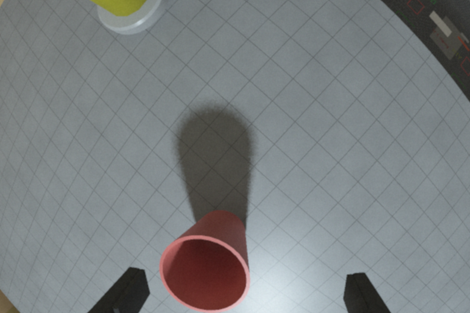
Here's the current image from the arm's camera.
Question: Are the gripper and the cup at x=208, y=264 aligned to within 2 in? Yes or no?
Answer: no

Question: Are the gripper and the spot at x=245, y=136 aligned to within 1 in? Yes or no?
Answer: no

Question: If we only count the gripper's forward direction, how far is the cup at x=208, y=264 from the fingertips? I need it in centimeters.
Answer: 16.7

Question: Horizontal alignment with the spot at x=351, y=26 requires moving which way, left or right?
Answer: right

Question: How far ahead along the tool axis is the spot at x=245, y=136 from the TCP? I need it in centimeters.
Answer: 20.4

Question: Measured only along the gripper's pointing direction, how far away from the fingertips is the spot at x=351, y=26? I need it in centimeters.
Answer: 21.0

